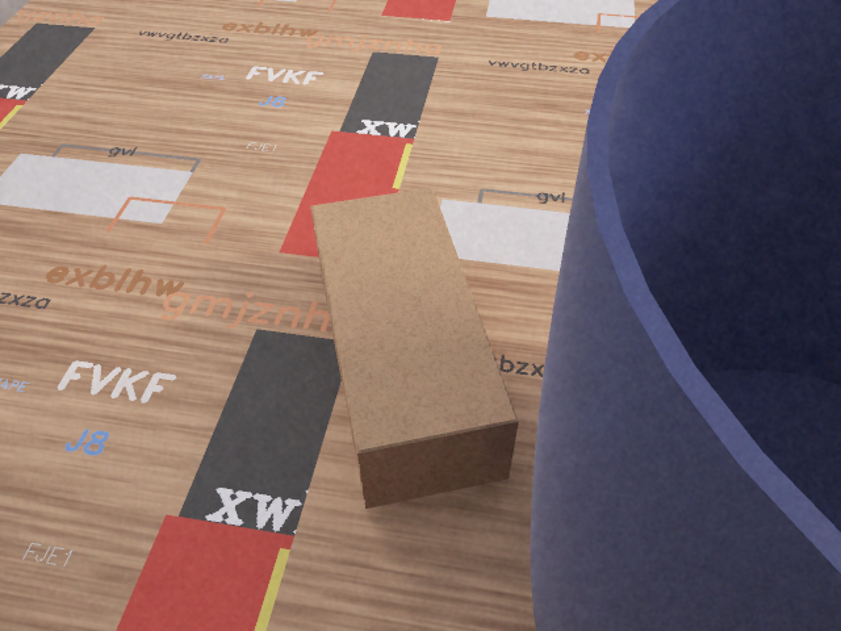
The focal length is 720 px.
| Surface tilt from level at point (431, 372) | 0 degrees |
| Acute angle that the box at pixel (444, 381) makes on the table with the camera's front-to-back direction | 12 degrees |
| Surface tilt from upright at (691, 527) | 0 degrees |
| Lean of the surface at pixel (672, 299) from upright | 4 degrees |
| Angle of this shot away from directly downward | 41 degrees |
